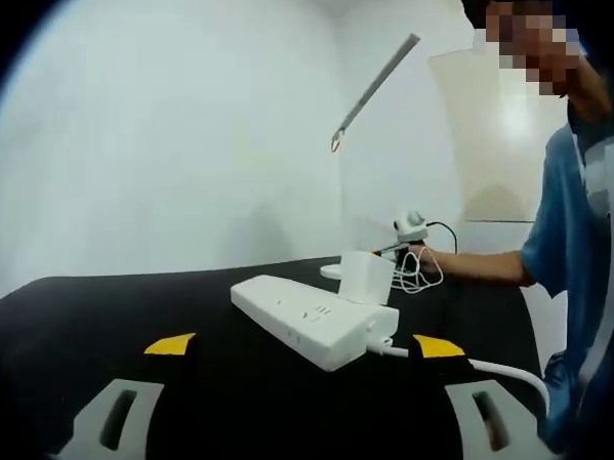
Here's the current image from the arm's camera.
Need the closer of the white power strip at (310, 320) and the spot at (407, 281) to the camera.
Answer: the white power strip at (310, 320)
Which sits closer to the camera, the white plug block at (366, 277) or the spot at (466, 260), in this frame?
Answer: the white plug block at (366, 277)
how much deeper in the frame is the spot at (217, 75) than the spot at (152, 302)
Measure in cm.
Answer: 30.2 cm
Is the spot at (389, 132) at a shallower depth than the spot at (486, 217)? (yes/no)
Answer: no
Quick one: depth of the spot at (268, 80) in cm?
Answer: 68.5 cm
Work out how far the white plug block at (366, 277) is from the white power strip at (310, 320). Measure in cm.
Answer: 6.6 cm
